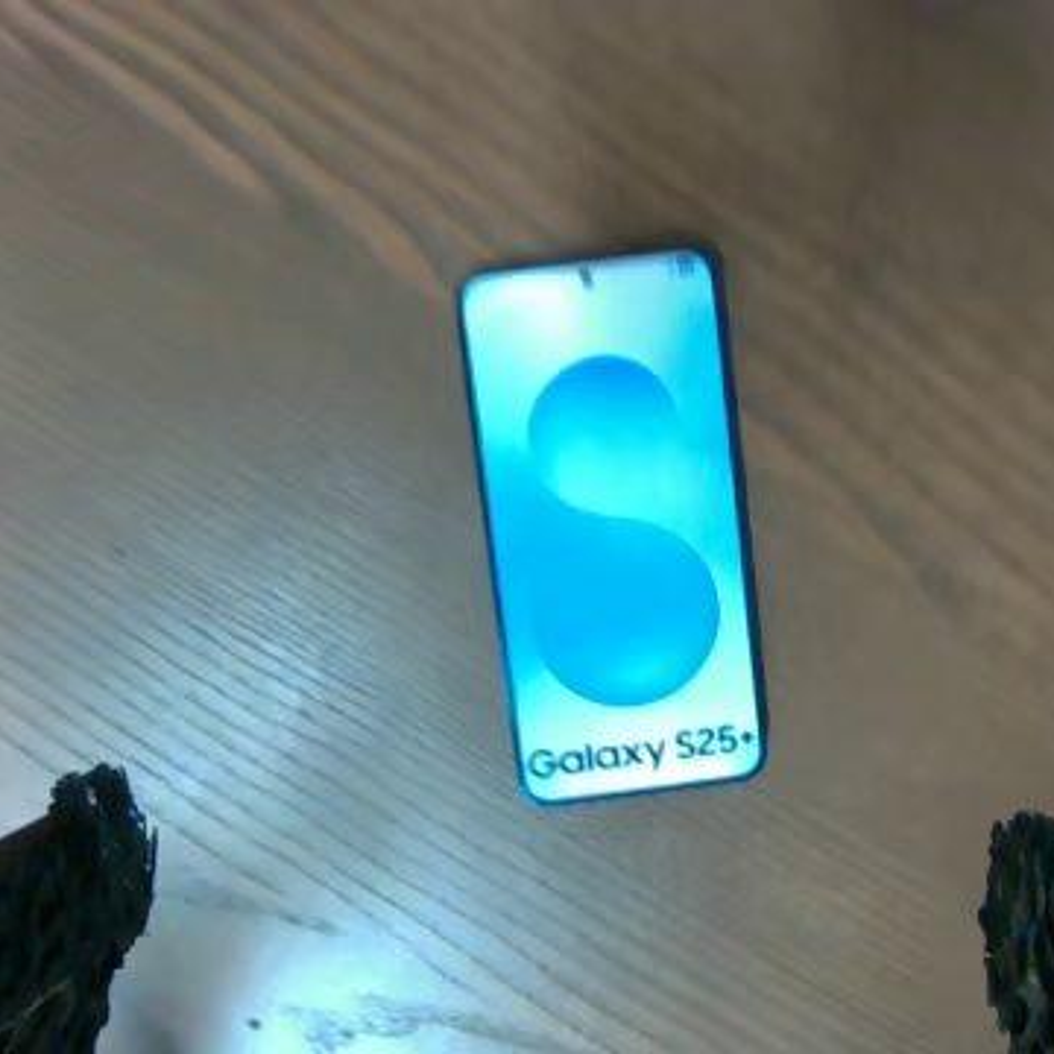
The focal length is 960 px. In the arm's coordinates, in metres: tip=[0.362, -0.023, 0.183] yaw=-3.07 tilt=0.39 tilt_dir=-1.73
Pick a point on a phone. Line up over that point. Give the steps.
Phone: pixel (595, 335)
Where the gripper would land: (505, 594)
Offset right in the image ≈ 0.026 m
Offset up in the image ≈ 0.074 m
Image right, in the arm's axes = (cos(yaw), sin(yaw)) = (cos(-3.07), sin(-3.07)) = (-0.997, -0.072)
Image up, in the arm's axes = (-sin(yaw), cos(yaw)) = (0.072, -0.997)
Move = offset right × image right + offset up × image up = 0.026 × (-0.997, -0.072) + 0.074 × (0.072, -0.997) = (-0.021, -0.076) m
Goal = tip + move = (0.362, -0.023) + (-0.021, -0.076) = (0.341, -0.099) m
Distance to move = √((-0.021)² + (-0.076)²) = 0.079 m
Lined up before moving (within 0.02 m)? 0.079 ≥ 0.02, so no
